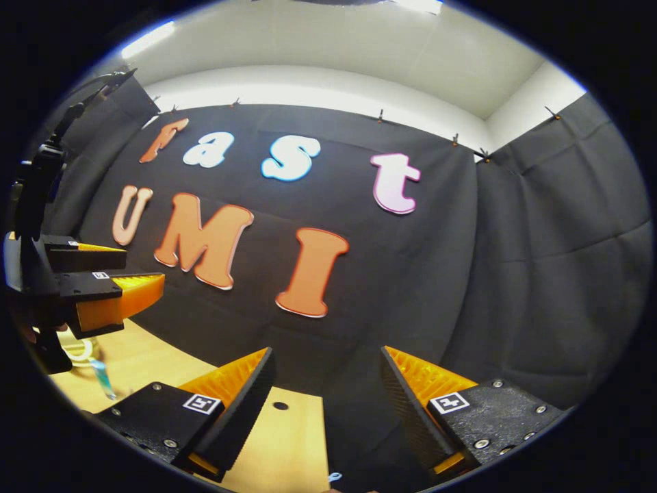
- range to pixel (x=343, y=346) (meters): 0.629
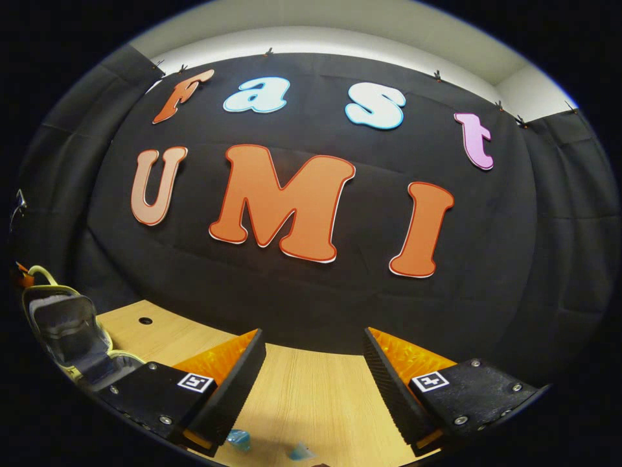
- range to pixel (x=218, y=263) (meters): 0.549
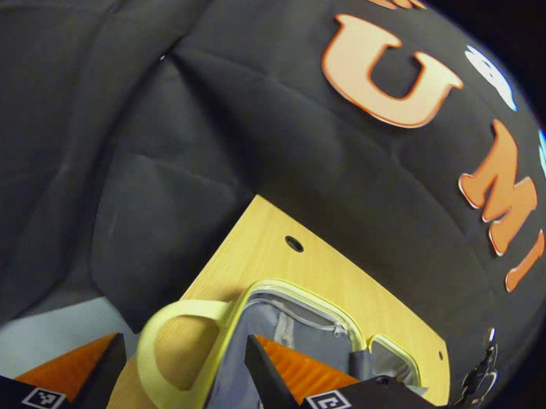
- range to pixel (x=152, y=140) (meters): 0.623
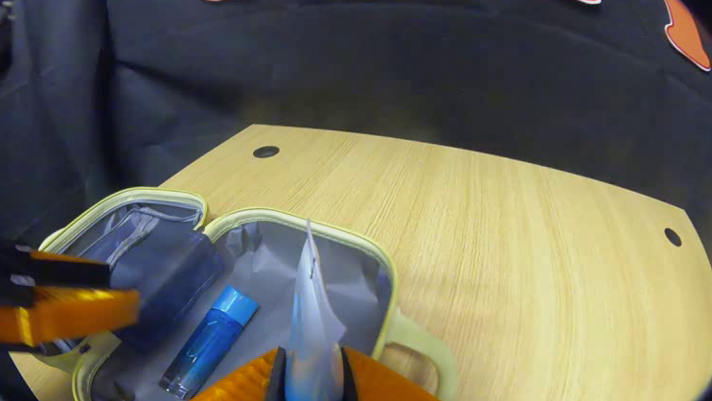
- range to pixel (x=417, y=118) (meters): 0.539
